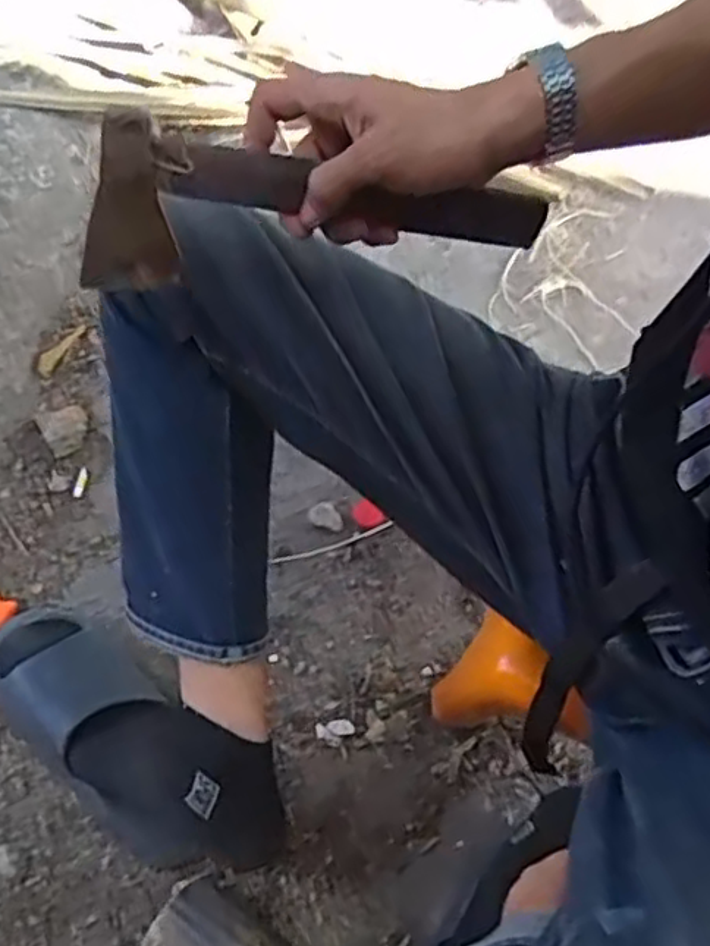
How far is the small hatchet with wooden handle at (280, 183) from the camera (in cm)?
48.3
